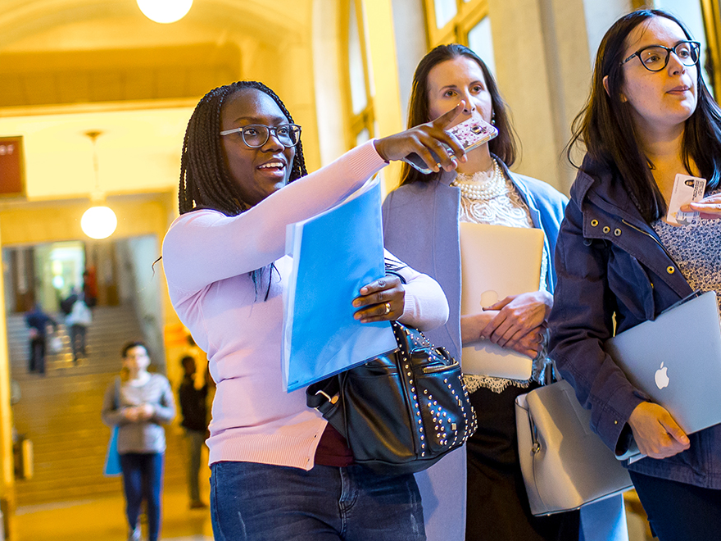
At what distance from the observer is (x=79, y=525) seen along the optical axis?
1295cm

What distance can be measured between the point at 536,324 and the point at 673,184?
1.91ft

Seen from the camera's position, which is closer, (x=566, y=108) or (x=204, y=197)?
(x=204, y=197)

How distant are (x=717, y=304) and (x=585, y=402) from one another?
0.38 m

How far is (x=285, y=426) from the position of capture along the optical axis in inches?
73.3

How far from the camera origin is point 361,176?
5.71 feet

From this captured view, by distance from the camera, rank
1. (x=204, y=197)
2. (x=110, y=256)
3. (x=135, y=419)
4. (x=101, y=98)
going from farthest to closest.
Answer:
(x=110, y=256), (x=101, y=98), (x=135, y=419), (x=204, y=197)

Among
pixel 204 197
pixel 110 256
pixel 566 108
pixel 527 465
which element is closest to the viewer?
pixel 204 197

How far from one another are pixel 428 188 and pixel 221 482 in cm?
109

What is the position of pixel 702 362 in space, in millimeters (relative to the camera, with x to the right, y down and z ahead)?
(621, 168, 1946)

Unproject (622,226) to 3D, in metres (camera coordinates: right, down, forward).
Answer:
(0.54, -0.09, 2.24)

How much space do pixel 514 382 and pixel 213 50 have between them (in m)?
17.1

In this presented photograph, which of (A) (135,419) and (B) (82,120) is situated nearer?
(A) (135,419)

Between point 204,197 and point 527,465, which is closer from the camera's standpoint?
point 204,197

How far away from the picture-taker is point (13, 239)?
26.9 metres

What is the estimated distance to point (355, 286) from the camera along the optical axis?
1828mm

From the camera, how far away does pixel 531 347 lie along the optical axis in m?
2.55

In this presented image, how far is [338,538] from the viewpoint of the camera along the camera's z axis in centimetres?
186

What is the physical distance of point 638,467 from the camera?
2249 mm

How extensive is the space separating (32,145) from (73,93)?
3.23 meters

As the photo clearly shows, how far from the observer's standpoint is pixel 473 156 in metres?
2.78

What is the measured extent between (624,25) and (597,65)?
0.35 ft

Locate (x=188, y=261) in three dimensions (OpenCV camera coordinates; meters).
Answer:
(-0.29, -0.01, 1.88)
